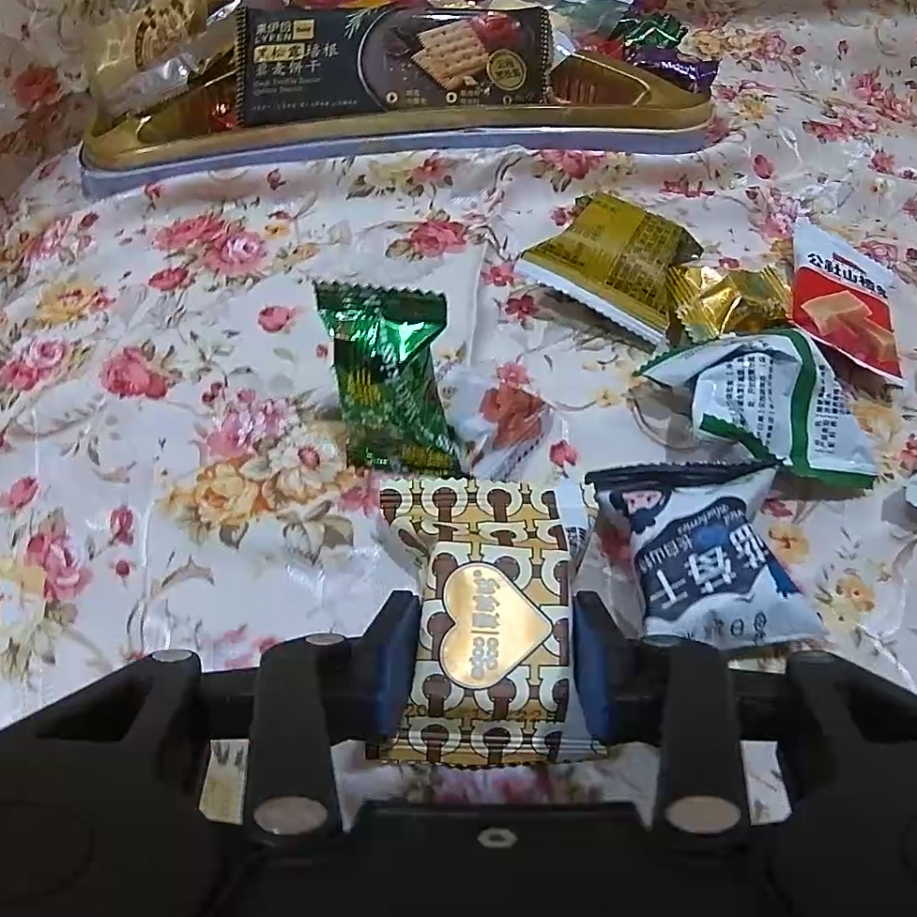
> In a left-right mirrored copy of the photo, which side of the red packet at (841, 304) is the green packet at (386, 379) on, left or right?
Right.
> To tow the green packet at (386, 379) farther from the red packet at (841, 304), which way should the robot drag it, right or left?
Left.
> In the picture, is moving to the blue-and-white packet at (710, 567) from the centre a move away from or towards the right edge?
Towards.
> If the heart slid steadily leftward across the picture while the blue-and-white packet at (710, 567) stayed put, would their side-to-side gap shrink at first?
No.
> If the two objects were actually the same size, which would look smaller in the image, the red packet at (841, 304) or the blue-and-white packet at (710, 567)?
The red packet.
